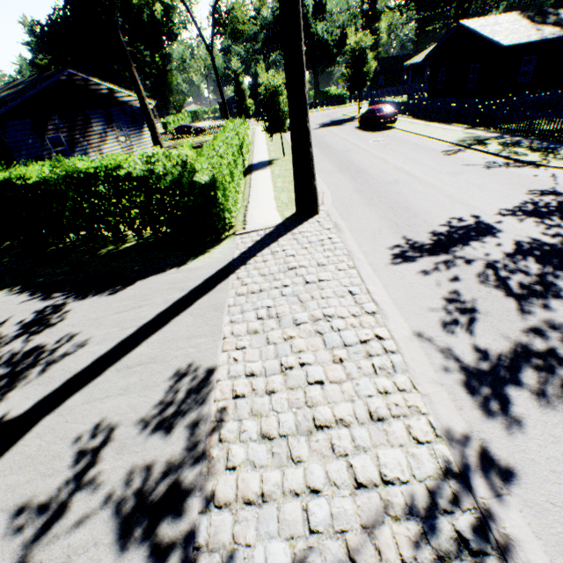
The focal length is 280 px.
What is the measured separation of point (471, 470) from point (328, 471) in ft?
5.47

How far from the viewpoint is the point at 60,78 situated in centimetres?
1697

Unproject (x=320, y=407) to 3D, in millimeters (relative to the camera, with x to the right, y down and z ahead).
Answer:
(577, 1862, 4152)

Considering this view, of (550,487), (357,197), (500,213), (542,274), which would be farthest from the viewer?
(357,197)

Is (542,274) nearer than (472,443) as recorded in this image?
No

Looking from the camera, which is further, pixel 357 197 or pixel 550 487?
pixel 357 197

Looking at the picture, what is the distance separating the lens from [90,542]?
326cm

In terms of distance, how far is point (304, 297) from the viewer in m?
6.35

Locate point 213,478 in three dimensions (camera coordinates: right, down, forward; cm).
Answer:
(-88, 254, 363)

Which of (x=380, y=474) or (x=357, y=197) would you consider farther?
(x=357, y=197)

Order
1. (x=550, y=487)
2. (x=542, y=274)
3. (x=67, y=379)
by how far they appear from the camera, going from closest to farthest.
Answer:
(x=550, y=487) → (x=67, y=379) → (x=542, y=274)

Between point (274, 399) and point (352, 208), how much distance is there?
26.7 feet

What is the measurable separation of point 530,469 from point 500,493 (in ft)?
1.63

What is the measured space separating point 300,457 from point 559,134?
21651mm

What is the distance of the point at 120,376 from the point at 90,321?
2.41m

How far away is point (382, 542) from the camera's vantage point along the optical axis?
9.48 ft

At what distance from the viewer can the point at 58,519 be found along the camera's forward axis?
349cm

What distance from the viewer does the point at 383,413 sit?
157 inches

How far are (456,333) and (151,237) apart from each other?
9525 millimetres

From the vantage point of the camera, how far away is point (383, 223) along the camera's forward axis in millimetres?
9062

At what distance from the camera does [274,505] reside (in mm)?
3279

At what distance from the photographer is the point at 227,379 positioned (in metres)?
4.87

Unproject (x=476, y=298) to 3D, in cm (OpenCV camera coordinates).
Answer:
(394, 35, 570)
